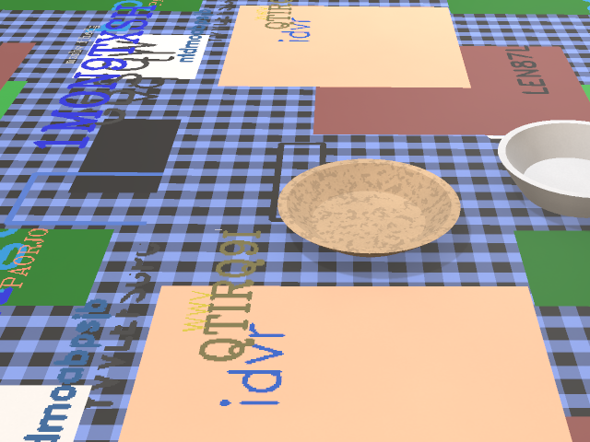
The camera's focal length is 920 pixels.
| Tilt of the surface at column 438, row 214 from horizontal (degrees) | 39 |
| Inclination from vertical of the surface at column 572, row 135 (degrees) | 34 |
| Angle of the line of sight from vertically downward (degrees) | 58 |
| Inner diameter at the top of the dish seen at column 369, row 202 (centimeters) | 5.8 |
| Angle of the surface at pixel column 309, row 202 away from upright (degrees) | 52 |
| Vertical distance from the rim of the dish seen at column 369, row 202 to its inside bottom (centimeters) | 0.7 |
